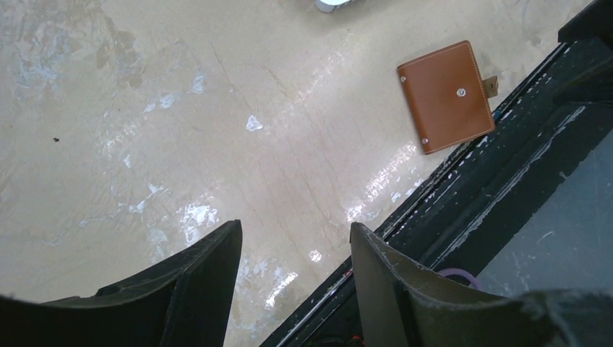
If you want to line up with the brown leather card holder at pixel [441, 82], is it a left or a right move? Right.
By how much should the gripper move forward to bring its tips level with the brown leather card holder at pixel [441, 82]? 0.220 m.
